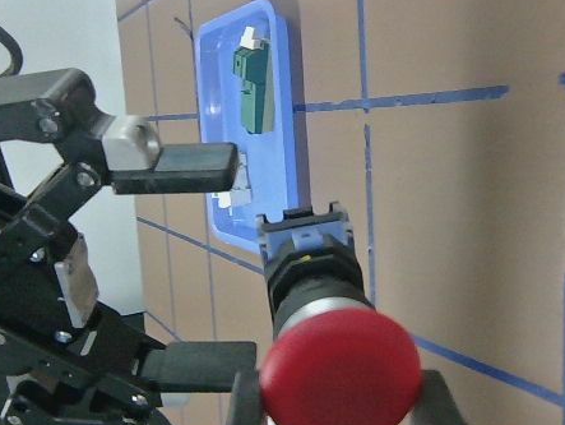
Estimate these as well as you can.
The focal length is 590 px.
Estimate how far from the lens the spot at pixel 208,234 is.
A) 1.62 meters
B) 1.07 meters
B
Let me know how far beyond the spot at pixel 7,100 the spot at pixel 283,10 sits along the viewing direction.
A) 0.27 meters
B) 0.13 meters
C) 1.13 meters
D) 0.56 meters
D
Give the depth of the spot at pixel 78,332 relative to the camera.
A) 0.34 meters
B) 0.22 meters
B
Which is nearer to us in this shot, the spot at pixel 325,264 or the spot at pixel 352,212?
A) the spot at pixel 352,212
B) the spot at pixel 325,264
B
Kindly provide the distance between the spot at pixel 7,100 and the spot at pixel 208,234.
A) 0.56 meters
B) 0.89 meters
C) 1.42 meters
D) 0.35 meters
B
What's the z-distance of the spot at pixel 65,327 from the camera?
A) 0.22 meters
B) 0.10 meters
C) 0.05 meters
A
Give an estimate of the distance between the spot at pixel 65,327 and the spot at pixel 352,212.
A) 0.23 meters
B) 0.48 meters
B
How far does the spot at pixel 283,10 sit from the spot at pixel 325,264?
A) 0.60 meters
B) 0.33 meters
A
